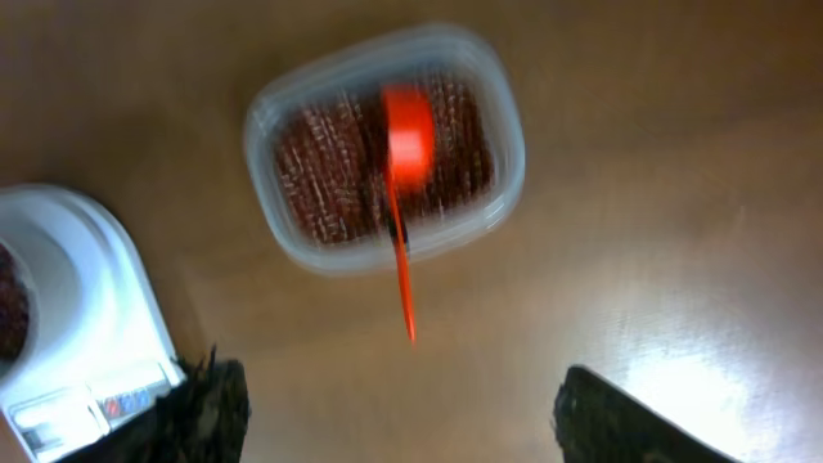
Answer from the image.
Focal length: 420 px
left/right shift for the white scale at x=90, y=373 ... left by 25 centimetres
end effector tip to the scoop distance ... 19 centimetres
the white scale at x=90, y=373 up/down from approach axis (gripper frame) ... down by 17 centimetres
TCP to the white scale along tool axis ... 18 centimetres
